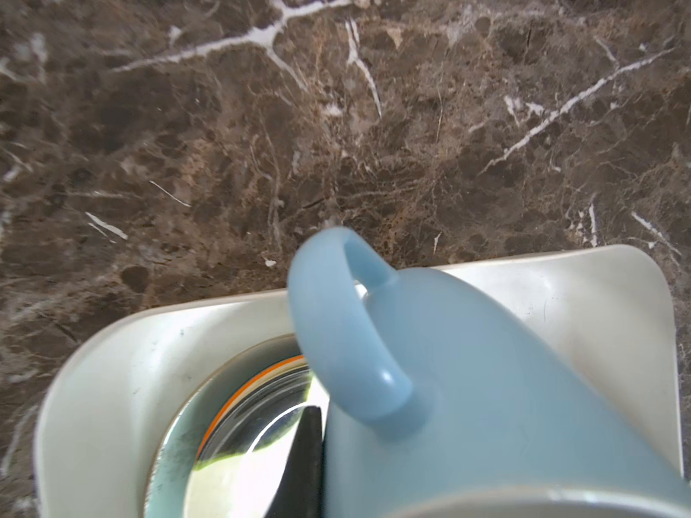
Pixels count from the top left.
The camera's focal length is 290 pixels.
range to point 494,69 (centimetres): 25.9
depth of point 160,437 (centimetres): 17.5
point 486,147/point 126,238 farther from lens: point 486,147
